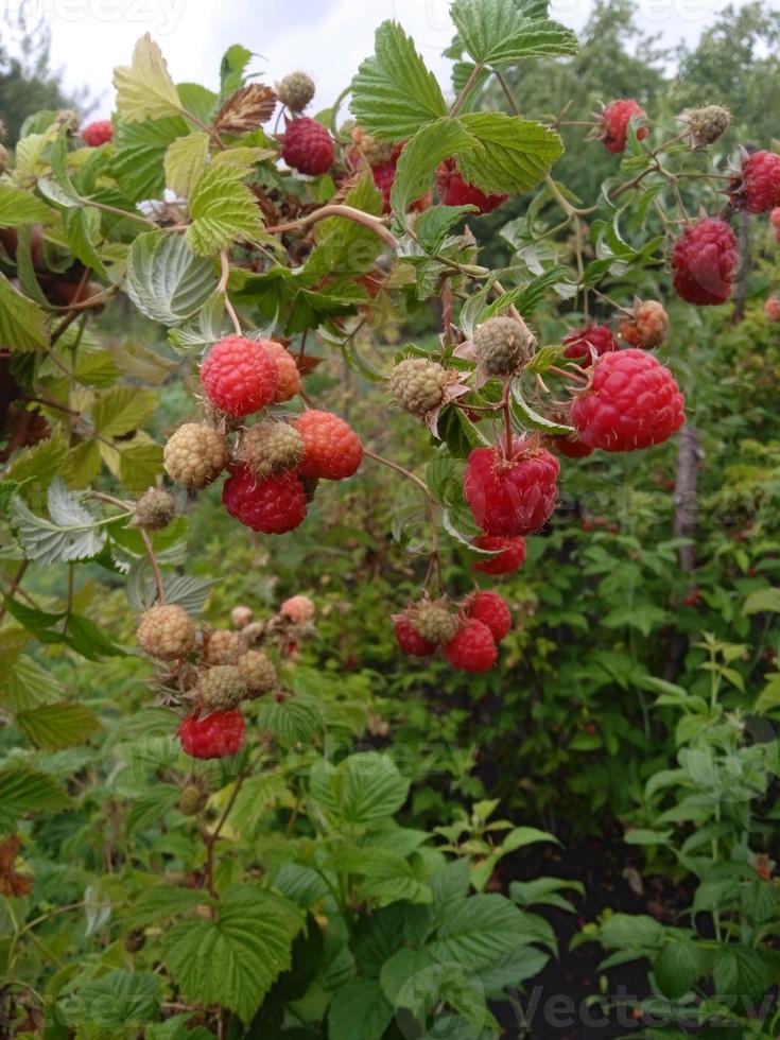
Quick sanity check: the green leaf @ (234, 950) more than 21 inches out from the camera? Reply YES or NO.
NO

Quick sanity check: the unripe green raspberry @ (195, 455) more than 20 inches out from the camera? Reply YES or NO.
NO

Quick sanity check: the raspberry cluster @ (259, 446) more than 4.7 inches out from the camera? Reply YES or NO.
YES

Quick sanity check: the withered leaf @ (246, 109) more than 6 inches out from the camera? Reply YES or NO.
YES

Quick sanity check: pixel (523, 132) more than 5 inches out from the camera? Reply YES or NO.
YES

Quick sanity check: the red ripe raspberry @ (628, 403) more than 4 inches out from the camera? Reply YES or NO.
YES

